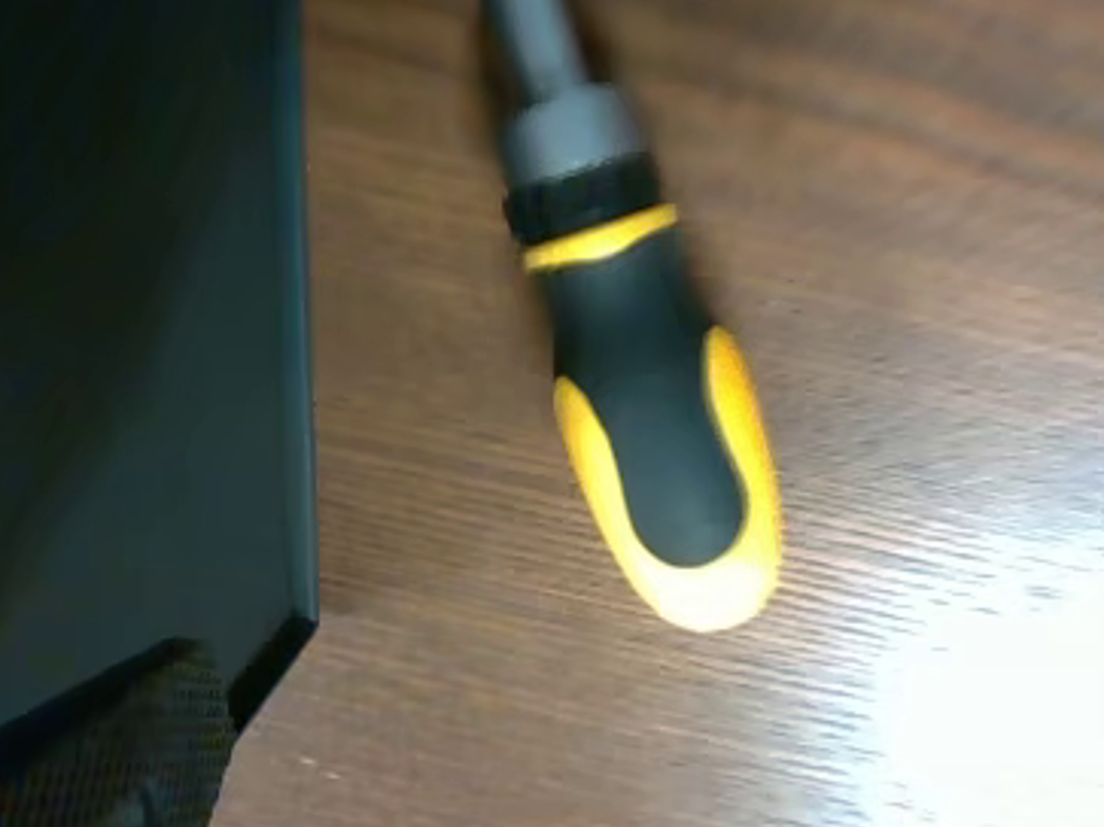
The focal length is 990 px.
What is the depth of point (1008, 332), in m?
0.173
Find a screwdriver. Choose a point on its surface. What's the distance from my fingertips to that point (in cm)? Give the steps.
Where the fingertips would meet: pixel (697, 696), depth ≈ 9.5 cm
Screwdriver: pixel (658, 411), depth ≈ 14.7 cm
Ahead = object depth - fingertip depth = 14.7 - 9.5 = 5.2 cm
Right of the fingertips ≈ -0.6 cm
Down from the fingertips ≈ -2.3 cm
Total distance = √(ahead² + right² + down²) = √(5.2² + (-0.6)² + (-2.3)²) = 5.7 cm
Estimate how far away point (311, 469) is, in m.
0.181
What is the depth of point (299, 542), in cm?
18.3
